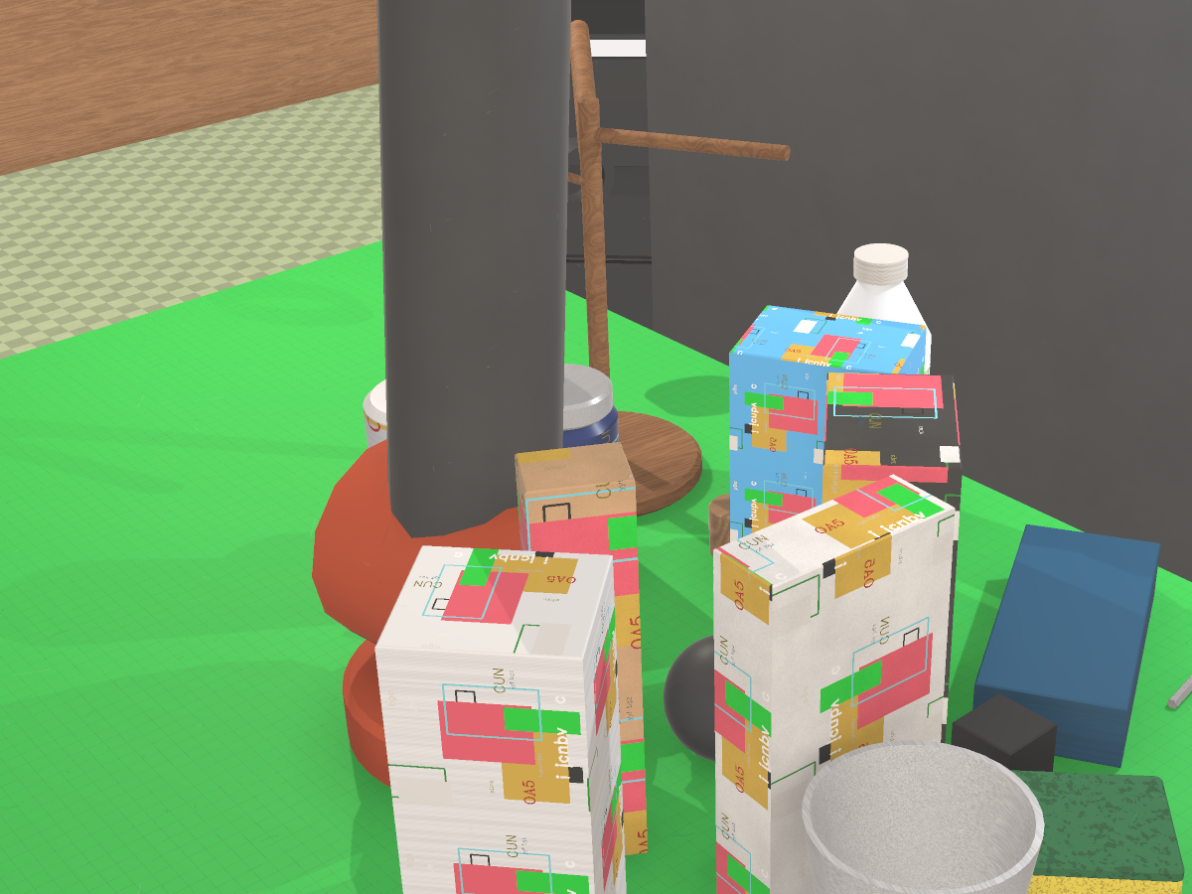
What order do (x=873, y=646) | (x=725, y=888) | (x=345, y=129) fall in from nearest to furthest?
1. (x=873, y=646)
2. (x=725, y=888)
3. (x=345, y=129)

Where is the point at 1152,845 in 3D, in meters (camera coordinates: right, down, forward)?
(0.235, 0.168, 0.775)

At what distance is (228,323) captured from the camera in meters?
1.385

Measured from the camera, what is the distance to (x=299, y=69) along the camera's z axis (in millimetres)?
4344

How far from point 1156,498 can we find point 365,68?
3387 mm

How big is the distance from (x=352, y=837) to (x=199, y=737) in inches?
4.69

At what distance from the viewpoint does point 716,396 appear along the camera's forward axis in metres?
1.245

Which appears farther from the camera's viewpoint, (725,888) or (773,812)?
(725,888)

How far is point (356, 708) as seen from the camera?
2.919 ft

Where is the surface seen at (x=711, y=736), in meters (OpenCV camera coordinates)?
(0.054, 0.136, 0.864)

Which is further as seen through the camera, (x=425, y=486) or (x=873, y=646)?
(x=425, y=486)

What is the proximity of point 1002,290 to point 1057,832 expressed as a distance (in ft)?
2.265

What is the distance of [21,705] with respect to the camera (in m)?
0.960

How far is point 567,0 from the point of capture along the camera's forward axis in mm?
771

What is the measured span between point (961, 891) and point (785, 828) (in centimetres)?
9.7

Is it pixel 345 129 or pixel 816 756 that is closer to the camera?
pixel 816 756

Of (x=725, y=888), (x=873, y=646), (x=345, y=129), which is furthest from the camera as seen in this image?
(x=345, y=129)

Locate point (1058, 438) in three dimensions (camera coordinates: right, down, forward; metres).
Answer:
(0.355, -0.006, 1.408)

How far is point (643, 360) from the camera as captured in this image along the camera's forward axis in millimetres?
1300

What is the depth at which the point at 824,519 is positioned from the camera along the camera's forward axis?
72.6 cm

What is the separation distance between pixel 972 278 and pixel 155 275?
233.1 cm

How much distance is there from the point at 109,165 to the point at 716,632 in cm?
355.4

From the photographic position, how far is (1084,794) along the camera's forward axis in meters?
0.807
